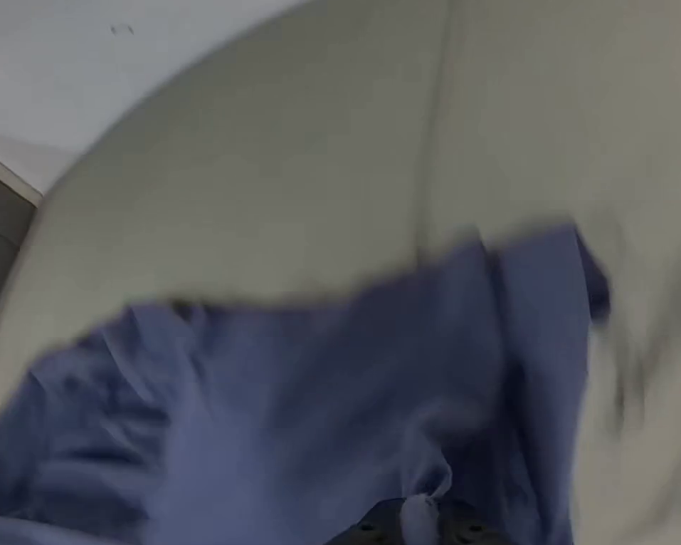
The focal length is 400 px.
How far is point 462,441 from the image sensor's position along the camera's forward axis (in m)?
0.141

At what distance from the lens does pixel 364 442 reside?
16.1cm

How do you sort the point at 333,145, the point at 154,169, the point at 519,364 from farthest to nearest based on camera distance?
the point at 154,169 → the point at 333,145 → the point at 519,364

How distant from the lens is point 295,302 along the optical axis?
0.803ft

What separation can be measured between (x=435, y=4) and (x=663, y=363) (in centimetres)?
45.4

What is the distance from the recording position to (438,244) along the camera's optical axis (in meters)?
0.217

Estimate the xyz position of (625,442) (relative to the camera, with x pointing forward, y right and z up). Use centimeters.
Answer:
(12.2, 11.1, -6.5)

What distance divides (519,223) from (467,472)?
5.18 inches

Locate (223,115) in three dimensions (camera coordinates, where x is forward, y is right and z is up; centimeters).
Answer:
(47.7, -14.9, 19.5)

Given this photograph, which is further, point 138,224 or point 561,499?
point 138,224

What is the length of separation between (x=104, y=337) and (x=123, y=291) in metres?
0.108

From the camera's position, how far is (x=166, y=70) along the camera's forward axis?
79.6cm

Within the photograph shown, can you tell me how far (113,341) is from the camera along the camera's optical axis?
0.268 metres

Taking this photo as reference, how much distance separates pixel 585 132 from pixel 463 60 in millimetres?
143

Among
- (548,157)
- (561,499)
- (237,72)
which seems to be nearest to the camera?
(561,499)

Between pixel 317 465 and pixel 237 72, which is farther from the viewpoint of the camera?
pixel 237 72

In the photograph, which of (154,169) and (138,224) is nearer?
(138,224)

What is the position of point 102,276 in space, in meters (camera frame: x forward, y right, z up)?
(0.423, -0.275, 0.005)

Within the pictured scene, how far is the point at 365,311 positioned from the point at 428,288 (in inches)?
1.32

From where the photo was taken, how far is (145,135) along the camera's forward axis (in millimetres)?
626

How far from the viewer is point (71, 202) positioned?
27.61 inches

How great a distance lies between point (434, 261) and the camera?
0.211 metres

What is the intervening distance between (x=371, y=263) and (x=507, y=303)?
88 millimetres
